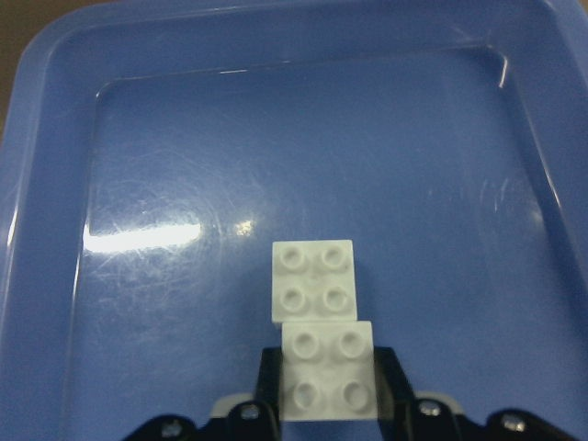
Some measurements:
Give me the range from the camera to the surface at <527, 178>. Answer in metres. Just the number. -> 0.20
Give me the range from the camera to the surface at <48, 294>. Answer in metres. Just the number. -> 0.17
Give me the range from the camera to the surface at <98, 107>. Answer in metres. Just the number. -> 0.22
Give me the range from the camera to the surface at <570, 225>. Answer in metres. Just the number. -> 0.19
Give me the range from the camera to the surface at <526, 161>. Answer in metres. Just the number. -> 0.20
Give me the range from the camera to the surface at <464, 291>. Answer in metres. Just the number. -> 0.18
